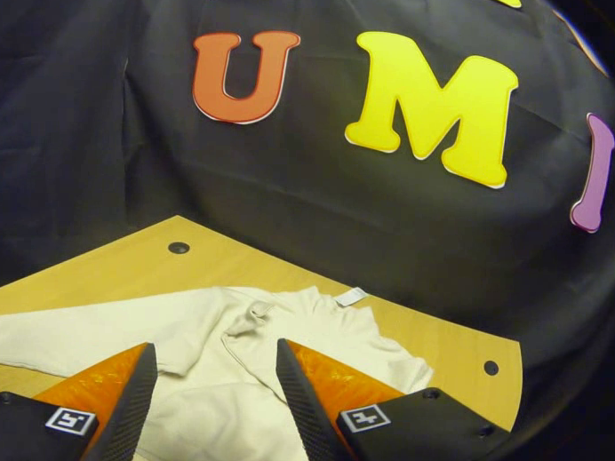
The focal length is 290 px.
- How far off is the point at (58,166) from the point at (311,311) in millimetres?
- 869 millimeters
- Tell me the distance from the viewpoint to the point at (71,74). (Unit: millimetres)
- 473 millimeters
- Compute the depth of the point at (142,27) in camera coordinates. (Unit: millimetres)
- 528 millimeters
